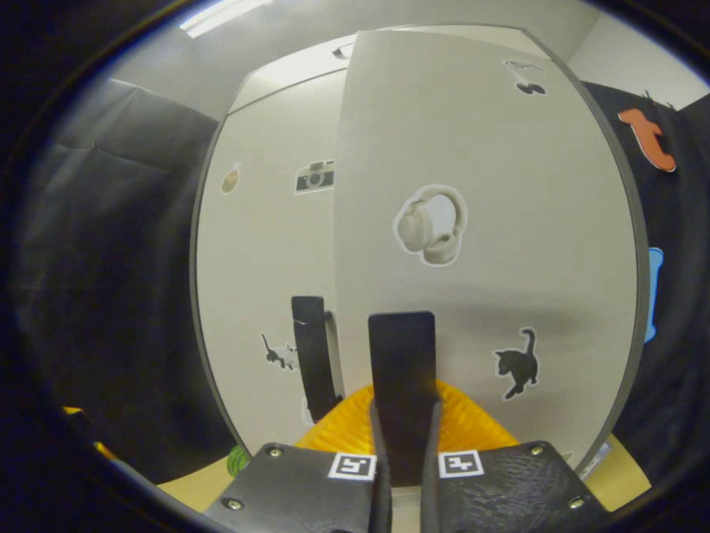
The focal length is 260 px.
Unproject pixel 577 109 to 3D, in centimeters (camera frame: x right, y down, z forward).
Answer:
(20.9, -19.2, 13.8)

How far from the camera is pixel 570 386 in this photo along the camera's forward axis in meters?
0.144

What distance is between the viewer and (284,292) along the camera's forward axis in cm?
30.6

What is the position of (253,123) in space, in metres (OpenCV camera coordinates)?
(-0.193, -0.279, 0.361)

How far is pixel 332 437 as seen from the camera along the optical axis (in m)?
0.092

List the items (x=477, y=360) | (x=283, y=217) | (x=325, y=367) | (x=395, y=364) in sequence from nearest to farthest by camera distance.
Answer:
1. (x=395, y=364)
2. (x=477, y=360)
3. (x=325, y=367)
4. (x=283, y=217)

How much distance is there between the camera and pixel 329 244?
29.0cm

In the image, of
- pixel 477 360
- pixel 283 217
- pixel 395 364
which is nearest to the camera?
pixel 395 364

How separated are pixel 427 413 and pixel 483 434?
0.039 meters

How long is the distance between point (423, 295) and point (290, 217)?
20.8 centimetres

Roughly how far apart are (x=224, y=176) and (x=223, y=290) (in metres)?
0.207

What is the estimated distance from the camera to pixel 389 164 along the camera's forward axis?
0.201 metres

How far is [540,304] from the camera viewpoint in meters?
0.158

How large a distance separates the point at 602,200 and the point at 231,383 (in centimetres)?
53.2

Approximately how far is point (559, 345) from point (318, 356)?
21.9cm

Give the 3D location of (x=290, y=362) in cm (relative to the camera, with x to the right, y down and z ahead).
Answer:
(-8.6, 13.4, 29.9)

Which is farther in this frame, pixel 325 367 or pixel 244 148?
pixel 244 148

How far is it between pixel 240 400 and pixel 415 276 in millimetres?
360

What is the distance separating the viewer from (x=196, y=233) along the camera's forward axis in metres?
0.366

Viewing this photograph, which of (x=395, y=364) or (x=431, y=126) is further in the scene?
(x=431, y=126)

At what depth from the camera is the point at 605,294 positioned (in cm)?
13.8

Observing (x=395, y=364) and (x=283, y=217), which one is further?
(x=283, y=217)

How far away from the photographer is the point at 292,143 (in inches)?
12.76
